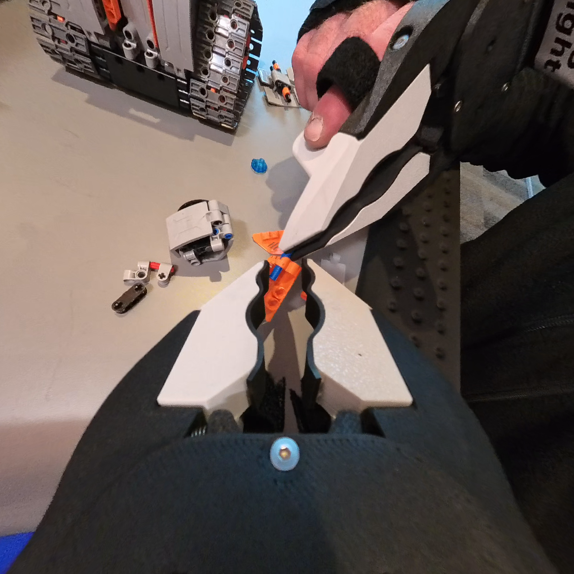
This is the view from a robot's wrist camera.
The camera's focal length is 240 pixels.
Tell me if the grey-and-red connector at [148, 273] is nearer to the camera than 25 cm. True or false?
true
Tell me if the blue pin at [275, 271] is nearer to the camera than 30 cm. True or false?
true
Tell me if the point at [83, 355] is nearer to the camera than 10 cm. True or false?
false
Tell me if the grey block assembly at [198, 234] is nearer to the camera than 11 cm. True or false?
false
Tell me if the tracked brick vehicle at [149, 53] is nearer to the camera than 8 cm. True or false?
false
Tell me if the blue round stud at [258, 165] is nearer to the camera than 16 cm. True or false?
false
